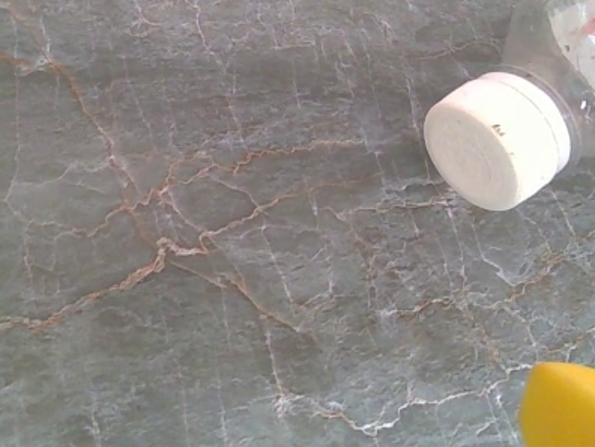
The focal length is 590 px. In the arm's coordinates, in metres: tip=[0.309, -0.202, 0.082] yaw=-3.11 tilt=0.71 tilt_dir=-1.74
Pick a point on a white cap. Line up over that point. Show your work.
White cap: at (496, 142)
Where the gripper would land: (187, 359)
Offset right in the picture ≈ 0.067 m
Offset up in the picture ≈ 0.050 m
Picture right, in the arm's axes = (cos(yaw), sin(yaw)) = (cos(-3.11), sin(-3.11)) = (-1.000, -0.032)
Picture up, in the arm's axes = (-sin(yaw), cos(yaw)) = (0.032, -1.000)
Move = offset right × picture right + offset up × picture up = 0.067 × (-1.000, -0.032) + 0.050 × (0.032, -1.000) = (-0.065, -0.052) m
Goal = tip + move = (0.309, -0.202) + (-0.065, -0.052) = (0.244, -0.254) m
Length of the move = √((-0.065)² + (-0.052)²) = 0.083 m
Lined up to begin with (within 0.02 m)? 0.083 ≥ 0.02, so no
